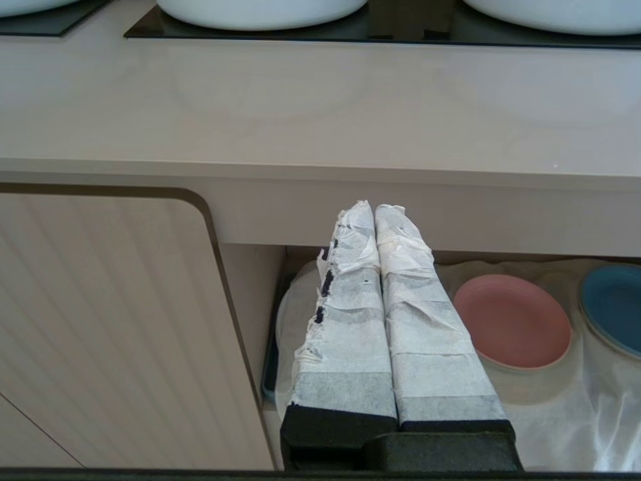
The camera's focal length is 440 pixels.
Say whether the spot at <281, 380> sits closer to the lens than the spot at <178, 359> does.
No.

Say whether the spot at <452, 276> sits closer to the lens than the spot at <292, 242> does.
No.

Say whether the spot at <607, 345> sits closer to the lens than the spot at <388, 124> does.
No.

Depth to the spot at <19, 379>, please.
Somewhere near 650 mm.

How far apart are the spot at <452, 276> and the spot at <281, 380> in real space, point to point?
It comes to 372 mm.

